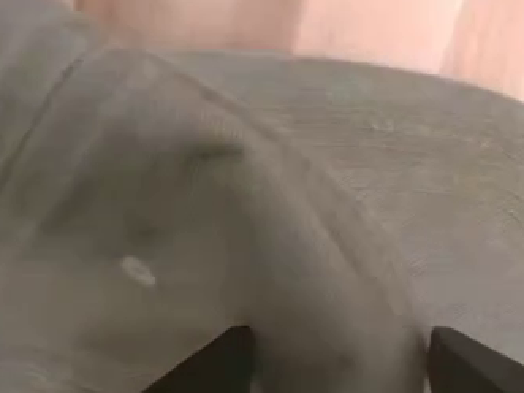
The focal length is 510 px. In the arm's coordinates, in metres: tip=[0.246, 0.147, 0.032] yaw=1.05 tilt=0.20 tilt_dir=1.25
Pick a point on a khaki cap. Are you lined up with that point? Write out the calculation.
Khaki cap: pixel (317, 274)
Where the gripper would land: (329, 320)
Offset right in the picture ≈ -0.002 m
Offset up in the picture ≈ 0.010 m
Picture right, in the arm's axes = (cos(yaw), sin(yaw)) = (cos(1.05), sin(1.05)) = (0.498, 0.867)
Picture up, in the arm's axes = (-sin(yaw), cos(yaw)) = (-0.867, 0.498)
Move = offset right × picture right + offset up × picture up = -0.002 × (0.498, 0.867) + 0.010 × (-0.867, 0.498) = (-0.010, 0.003) m
Target = tip + move = (0.246, 0.147) + (-0.010, 0.003) = (0.236, 0.150) m
Length of the move = √((-0.010)² + 0.003²) = 0.010 m
Lined up (within 0.02 m)? 0.010 < 0.02, so yes
